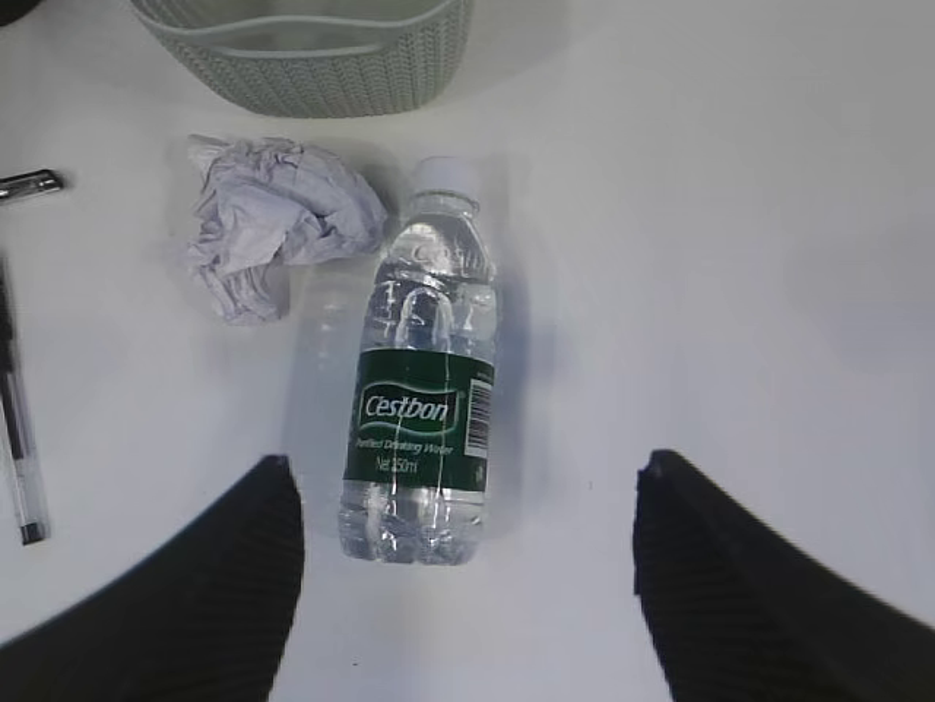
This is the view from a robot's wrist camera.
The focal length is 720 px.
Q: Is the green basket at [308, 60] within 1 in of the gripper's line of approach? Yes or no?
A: No.
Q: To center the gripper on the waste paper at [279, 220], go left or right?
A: Left for the waste paper at [279, 220].
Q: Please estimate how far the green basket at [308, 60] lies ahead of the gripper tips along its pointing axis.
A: The green basket at [308, 60] is 8.9 in ahead.
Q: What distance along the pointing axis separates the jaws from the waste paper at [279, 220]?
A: Estimated 8.3 in.
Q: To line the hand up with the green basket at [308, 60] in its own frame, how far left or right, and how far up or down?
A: It's 2.4 in left and 1.9 in up.
